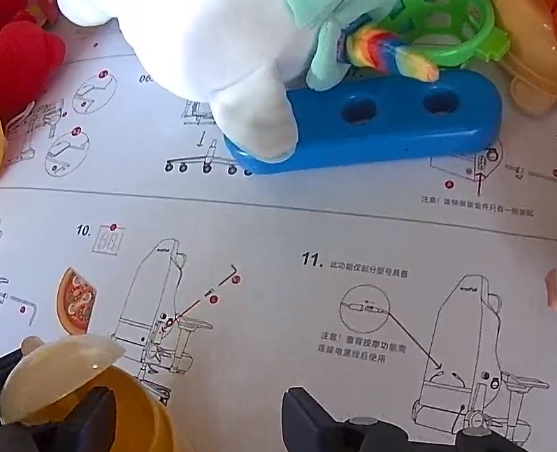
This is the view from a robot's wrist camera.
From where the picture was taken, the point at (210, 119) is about 292 mm away.
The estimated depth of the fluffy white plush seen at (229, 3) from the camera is 203 mm.
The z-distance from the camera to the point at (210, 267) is 250 mm.
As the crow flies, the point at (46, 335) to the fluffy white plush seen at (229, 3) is 194 mm.
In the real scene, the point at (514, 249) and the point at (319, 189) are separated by 96 mm, point to point.
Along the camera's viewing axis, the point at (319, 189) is 252 mm out.
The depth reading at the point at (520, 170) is 226 mm.
